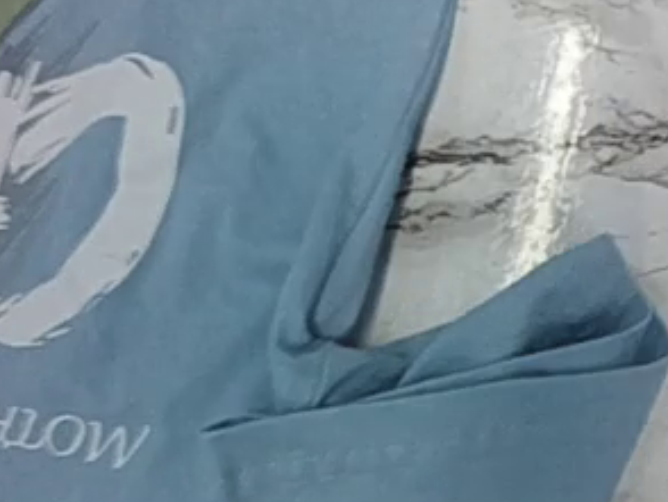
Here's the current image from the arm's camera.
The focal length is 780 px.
Range to the spot at pixel (x=17, y=148)? No need to be exact.
approximately 10 in
Measure the spot at pixel (x=623, y=228) to the spot at pixel (x=130, y=226), straight line. No need to be exact.
approximately 6 in
If I'm looking through this camera, how far away is the spot at pixel (x=130, y=226)? No need to be exact.
approximately 10 in
distance from the spot at pixel (x=17, y=148) to the spot at pixel (x=582, y=139)? No need to be exact.
approximately 7 in
